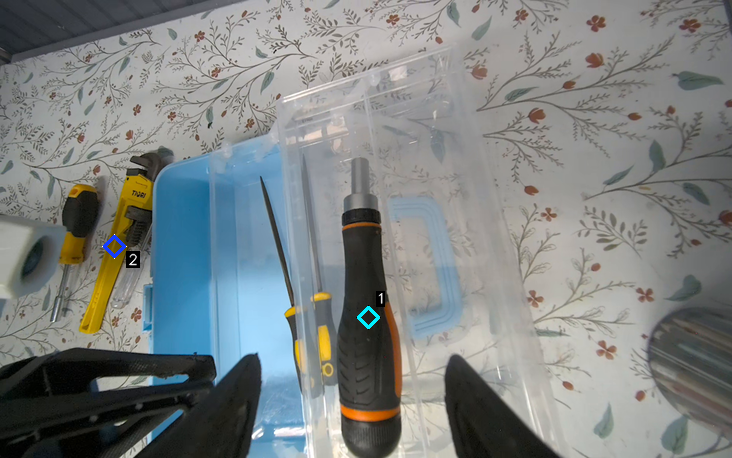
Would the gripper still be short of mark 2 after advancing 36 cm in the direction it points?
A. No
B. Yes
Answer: A.
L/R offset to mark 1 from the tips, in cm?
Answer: 1.0 cm right.
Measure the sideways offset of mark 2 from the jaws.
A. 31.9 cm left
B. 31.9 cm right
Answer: A.
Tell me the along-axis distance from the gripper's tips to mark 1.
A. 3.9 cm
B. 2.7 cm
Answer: A.
